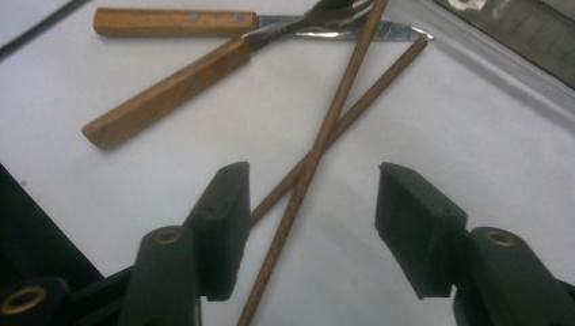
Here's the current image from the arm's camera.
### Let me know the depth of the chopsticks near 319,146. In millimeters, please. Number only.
157

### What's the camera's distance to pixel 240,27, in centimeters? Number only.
17.2

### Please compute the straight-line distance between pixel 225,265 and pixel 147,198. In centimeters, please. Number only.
10.4

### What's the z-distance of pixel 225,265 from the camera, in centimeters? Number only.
7.0

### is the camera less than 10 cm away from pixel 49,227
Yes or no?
no

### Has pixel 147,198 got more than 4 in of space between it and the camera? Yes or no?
yes

